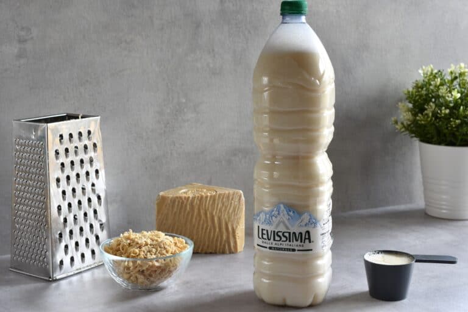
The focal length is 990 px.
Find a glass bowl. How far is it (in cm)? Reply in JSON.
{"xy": [147, 268], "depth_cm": 108.7}
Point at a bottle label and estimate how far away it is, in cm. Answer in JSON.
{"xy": [292, 231], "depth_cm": 102.8}
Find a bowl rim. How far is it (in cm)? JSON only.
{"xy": [155, 258], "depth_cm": 108.5}
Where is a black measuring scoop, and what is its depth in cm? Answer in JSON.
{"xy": [394, 272], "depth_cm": 105.9}
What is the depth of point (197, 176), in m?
1.327
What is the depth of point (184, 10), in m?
1.285
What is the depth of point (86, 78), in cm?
123.5
